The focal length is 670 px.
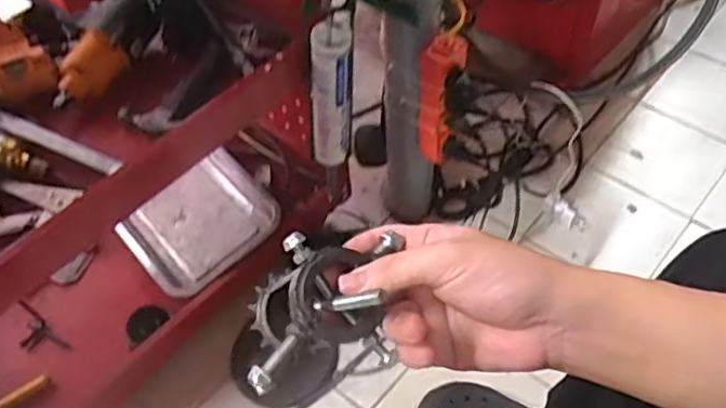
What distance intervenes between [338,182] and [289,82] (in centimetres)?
18.2

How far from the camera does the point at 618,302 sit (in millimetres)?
321

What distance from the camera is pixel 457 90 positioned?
2.941ft

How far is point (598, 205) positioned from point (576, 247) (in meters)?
0.095

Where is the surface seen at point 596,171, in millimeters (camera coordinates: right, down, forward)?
(420, -58, 1206)

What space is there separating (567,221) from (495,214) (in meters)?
0.124

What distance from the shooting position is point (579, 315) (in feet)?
1.047

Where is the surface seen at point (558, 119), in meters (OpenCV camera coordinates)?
(0.367, -0.158, 1.259)

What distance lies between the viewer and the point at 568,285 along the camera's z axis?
32.5 centimetres

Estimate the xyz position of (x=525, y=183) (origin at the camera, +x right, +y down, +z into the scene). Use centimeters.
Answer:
(27.9, -3.5, 115.1)

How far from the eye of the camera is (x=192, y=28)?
931 millimetres

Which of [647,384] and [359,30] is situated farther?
[359,30]

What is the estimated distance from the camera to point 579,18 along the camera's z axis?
45.43 inches

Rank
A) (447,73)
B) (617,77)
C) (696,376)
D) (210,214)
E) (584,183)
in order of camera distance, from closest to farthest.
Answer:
(696,376)
(447,73)
(210,214)
(584,183)
(617,77)

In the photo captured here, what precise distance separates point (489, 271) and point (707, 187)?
3.358ft

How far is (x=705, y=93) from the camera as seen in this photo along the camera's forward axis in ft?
4.363

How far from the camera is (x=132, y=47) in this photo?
87.9 cm

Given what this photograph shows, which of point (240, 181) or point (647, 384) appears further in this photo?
point (240, 181)

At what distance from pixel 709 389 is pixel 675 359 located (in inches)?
0.86

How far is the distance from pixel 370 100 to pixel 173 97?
25.33 inches

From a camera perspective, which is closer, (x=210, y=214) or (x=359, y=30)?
(x=210, y=214)

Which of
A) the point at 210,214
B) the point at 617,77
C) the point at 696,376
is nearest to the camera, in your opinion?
the point at 696,376

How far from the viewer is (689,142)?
1.249 m
